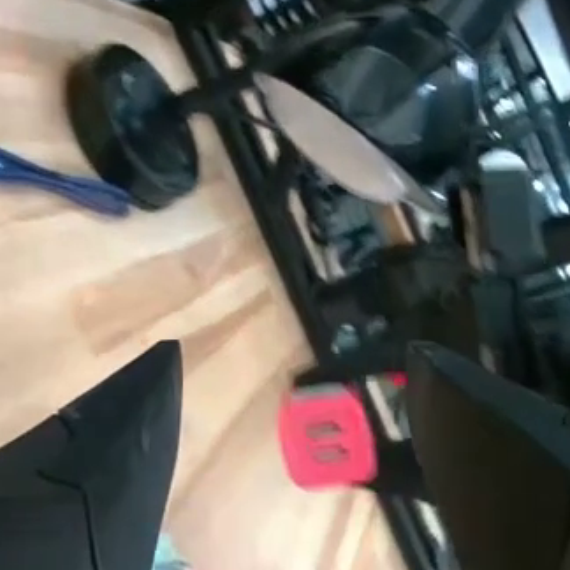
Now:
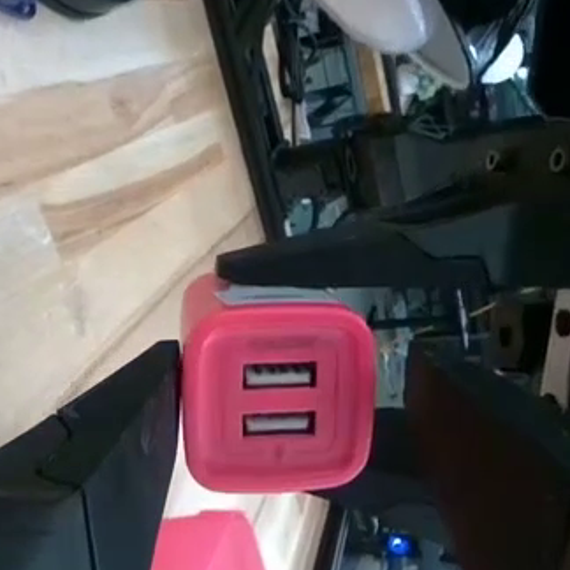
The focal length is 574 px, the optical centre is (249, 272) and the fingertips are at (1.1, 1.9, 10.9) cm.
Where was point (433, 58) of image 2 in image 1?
[419, 202]
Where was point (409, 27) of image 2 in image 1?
[392, 186]
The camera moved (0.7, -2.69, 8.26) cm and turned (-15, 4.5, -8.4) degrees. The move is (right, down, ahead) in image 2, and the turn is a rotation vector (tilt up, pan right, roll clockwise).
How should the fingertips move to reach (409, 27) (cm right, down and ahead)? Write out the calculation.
Same point in image 1: (392, 186)
Lens distortion: small
Without the rotation = (392, 186) rotated by (15, -4.5, 8.4) degrees = (376, 46)
Parallax in x = 376 - 409 = -33 px
Pixels from centre = 376 - 249 = 127 px
Depth = (focal length * move right - pixels from centre * move ahead) / parallax = (574 * 0.7 - 127 * 8.26) / (-33) = (401.8 - 1049.02) / (-33) = -647.22 / (-33) = 19.6 cm
Right of the camera = (x - centre x) * depth / focal length = (409 - 249) * 19.6 / 574 = 5.5 cm
Down from the camera = (y - centre y) * depth / focal length = (27 - 272) * 19.6 / 574 = -8.4 cm
Offset = (right, down, depth) - fingertips = (5.5, -8.4, 19.6) - (1.1, 1.9, 10.9) = (4.4, -10.3, 8.7) cm
Between the fingers? no
